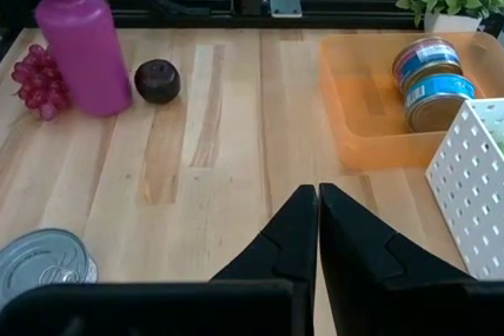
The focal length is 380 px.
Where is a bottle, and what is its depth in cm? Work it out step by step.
Pixel: (73, 13)
Opposite edges: (51, 47), (112, 19)
Apparent size = √((112 − 51)² + (47 − 19)²) = 67 px
Actual size ≈ 7.5 cm
Depth = focal length × actual size / apparent size = 380 × 7.5 / 67 = 42.5 cm
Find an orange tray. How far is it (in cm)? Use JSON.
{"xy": [377, 143], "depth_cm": 41.0}
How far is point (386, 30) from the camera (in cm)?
64.9
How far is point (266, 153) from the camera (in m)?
0.463
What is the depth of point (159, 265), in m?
0.366
